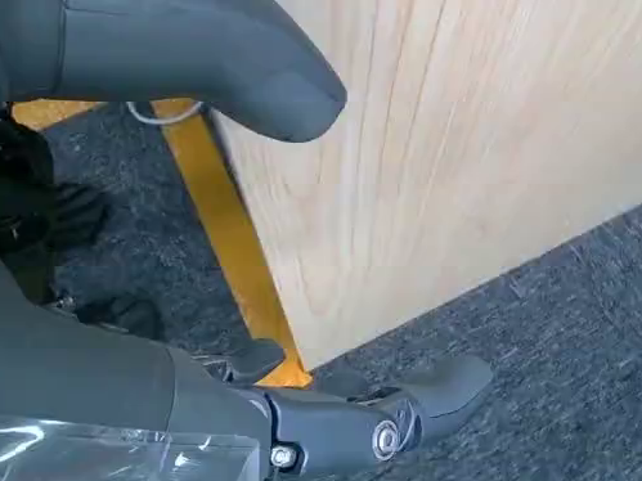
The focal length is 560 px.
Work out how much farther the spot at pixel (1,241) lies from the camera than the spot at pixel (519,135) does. Roughly 4.8 centimetres farther from the camera.
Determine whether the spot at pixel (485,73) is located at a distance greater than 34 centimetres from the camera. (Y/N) N
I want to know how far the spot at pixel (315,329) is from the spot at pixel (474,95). Around 29.0 centimetres, point to point.
